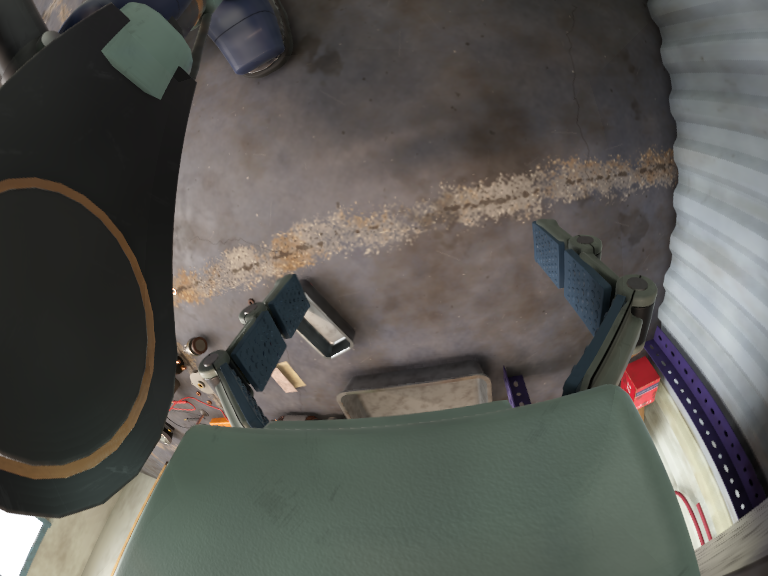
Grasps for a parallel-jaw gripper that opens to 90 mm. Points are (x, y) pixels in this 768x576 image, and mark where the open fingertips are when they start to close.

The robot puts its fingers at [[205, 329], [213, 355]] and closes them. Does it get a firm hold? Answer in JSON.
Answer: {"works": false, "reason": "slips"}

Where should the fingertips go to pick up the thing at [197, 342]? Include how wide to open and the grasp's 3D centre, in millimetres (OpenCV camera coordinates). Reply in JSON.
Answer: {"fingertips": [[192, 331], [209, 351]], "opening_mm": 56, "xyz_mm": [-383, 113, 550]}

